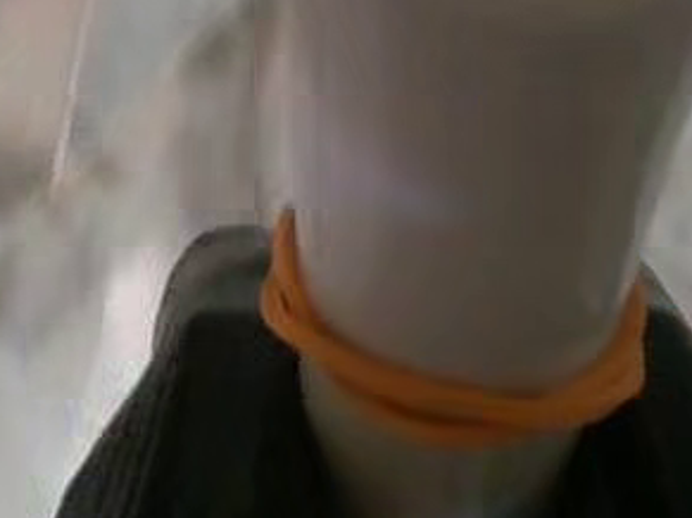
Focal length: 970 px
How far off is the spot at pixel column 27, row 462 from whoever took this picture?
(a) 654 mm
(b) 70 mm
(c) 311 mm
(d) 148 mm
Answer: a
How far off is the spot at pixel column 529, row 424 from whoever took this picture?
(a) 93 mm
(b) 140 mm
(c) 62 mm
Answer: c
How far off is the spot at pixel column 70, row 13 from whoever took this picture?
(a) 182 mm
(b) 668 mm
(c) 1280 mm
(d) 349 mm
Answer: b
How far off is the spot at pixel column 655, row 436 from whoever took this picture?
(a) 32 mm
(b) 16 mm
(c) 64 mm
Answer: c
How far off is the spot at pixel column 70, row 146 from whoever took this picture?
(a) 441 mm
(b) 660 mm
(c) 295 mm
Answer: b
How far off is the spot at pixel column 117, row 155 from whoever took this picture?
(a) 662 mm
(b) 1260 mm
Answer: a
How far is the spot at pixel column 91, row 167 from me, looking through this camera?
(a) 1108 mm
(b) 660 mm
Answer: b
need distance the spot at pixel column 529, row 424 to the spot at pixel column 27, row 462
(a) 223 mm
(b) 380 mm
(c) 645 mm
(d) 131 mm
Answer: c
